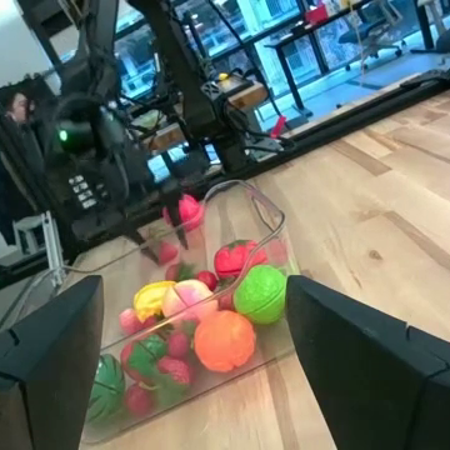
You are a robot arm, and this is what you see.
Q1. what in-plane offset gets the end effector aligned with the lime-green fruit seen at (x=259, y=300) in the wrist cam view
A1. right by 0.058m; down by 0.105m

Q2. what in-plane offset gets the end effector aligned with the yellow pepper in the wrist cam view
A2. left by 0.027m; down by 0.138m

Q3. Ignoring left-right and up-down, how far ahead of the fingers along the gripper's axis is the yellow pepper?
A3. 0.223m

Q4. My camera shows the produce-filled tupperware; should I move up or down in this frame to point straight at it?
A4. down

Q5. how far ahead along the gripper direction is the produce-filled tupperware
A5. 0.163m

